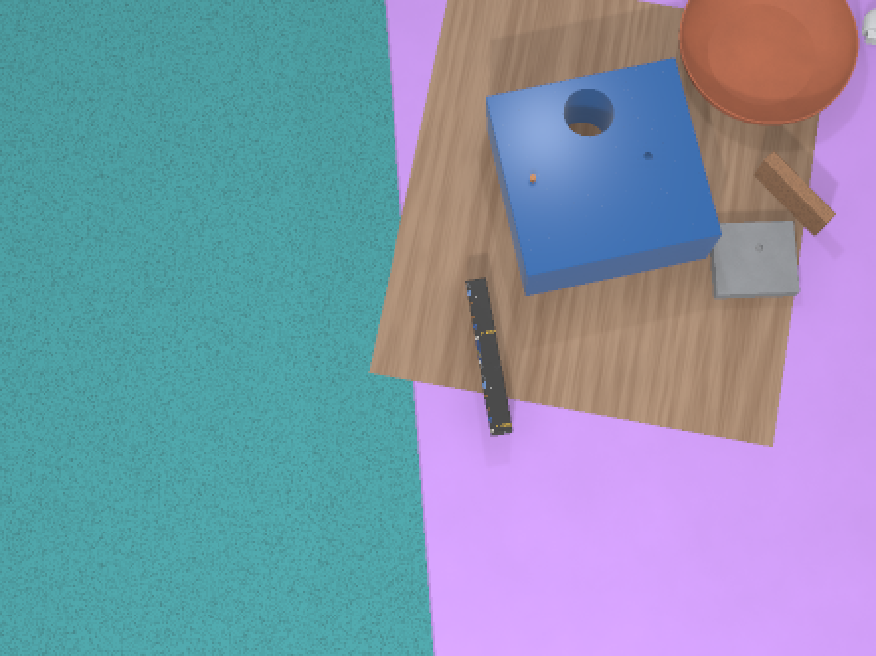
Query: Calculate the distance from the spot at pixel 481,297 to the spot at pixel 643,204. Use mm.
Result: 158
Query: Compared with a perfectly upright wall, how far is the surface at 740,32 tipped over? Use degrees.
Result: 90
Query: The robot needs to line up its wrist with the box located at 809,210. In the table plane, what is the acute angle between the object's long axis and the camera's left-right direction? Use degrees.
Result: 49
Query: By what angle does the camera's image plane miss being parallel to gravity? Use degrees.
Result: 79
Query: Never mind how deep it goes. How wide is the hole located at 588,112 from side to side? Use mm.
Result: 43
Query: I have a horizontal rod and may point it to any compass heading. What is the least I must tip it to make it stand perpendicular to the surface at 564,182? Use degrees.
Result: 90
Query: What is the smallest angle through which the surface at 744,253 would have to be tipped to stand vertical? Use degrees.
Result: 89
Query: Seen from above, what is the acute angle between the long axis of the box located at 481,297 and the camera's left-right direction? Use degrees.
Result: 81
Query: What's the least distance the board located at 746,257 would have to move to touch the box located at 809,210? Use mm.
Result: 9
